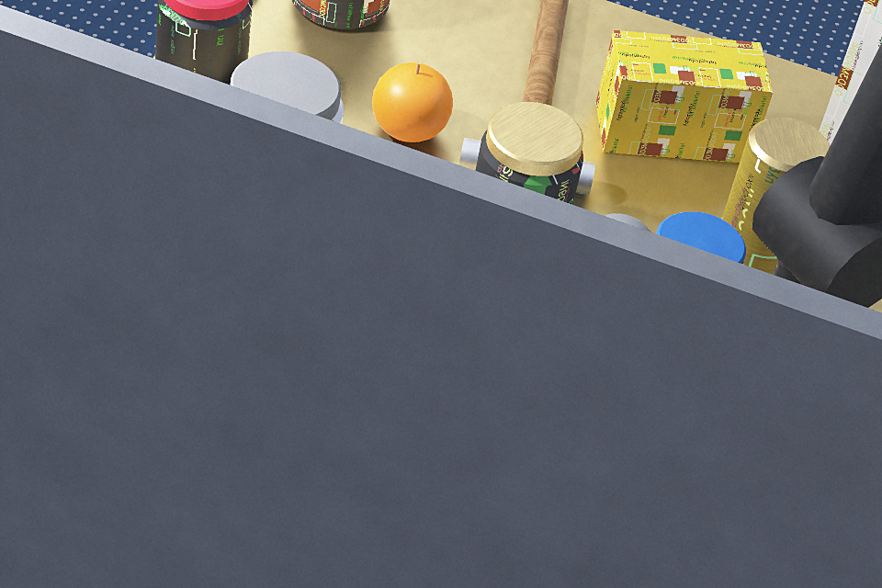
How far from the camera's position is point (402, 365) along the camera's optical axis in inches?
45.33

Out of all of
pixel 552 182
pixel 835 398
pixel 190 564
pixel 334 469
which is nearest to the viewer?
pixel 835 398

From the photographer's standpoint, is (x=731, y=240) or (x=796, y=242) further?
(x=731, y=240)

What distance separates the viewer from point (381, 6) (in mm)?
1723

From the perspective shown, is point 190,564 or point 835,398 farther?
point 190,564

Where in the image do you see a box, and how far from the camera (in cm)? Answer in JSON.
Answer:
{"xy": [681, 96], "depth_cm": 161.0}

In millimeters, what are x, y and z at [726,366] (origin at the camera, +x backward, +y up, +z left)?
(-1060, -39, -156)

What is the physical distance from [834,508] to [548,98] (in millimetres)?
640

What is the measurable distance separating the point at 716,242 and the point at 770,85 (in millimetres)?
254

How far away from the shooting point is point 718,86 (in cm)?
160.5

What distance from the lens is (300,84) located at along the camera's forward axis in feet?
4.73

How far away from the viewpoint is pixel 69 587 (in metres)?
1.43

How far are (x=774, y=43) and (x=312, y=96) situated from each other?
1995 millimetres

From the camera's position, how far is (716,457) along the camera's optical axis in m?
1.11

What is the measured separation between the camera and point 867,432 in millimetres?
1054

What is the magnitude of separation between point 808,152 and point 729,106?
14.3 centimetres

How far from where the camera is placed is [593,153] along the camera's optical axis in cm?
164.9

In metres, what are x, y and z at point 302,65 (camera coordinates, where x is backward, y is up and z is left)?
(-1.458, 0.171, 0.104)
